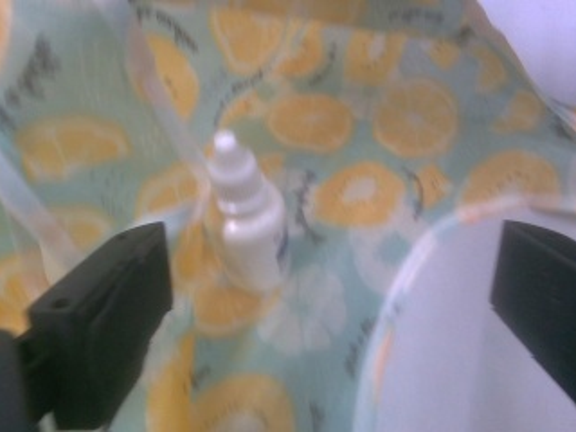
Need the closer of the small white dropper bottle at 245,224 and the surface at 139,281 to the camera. The surface at 139,281 is closer.
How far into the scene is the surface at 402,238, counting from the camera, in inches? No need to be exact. 7 in, roughly.
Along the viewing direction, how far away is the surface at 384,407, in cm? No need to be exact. The camera is 15 cm from the surface at 384,407.
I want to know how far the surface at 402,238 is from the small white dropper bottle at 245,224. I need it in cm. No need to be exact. Somewhere around 8 cm.
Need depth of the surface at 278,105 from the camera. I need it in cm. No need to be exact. Looks like 24 cm.
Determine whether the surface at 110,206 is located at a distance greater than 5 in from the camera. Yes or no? Yes.
